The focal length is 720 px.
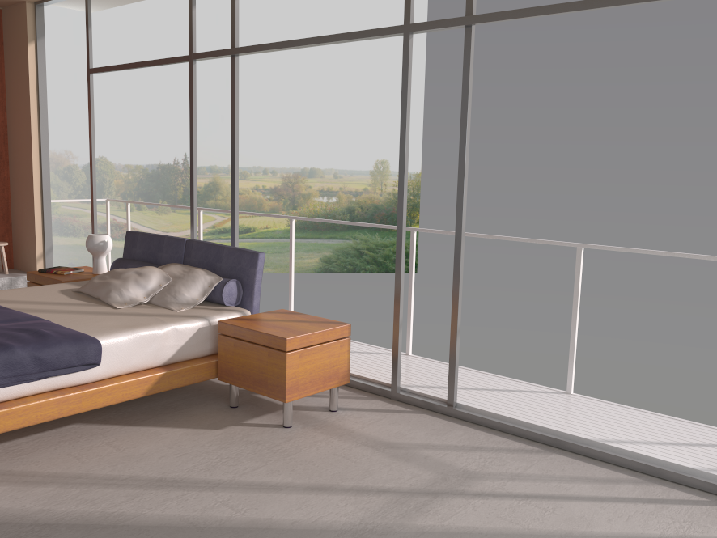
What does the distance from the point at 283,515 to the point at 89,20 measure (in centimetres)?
561

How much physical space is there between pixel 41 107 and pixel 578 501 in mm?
6751

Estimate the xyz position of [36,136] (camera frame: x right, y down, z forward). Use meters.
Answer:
(-3.46, -1.43, 7.66)

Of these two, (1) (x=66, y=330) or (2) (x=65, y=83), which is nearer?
(1) (x=66, y=330)

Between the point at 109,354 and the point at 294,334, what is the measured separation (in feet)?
3.45

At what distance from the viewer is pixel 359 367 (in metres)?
5.29

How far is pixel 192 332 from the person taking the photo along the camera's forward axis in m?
4.47

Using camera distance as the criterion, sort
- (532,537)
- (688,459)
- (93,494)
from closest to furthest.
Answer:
(532,537) → (93,494) → (688,459)

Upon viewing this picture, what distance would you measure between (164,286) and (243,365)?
101 cm

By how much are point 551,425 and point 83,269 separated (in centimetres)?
428

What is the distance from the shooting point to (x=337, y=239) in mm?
25545

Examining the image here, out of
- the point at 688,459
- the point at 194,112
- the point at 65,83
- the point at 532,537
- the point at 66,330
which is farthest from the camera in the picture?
the point at 65,83

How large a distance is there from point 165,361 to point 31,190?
4.38 metres

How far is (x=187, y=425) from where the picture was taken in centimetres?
425

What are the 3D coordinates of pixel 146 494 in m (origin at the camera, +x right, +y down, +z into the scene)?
(-0.99, 1.06, 3.35)

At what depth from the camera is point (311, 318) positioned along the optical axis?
4.64m

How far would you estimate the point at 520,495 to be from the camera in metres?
3.47

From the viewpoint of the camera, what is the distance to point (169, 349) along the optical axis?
14.3 feet

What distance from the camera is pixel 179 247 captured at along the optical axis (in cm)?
551

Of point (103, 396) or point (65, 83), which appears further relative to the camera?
point (65, 83)

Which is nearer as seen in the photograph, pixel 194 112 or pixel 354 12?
pixel 194 112

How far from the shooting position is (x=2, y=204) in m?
8.03

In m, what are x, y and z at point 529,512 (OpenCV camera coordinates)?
(0.78, 1.12, 3.30)
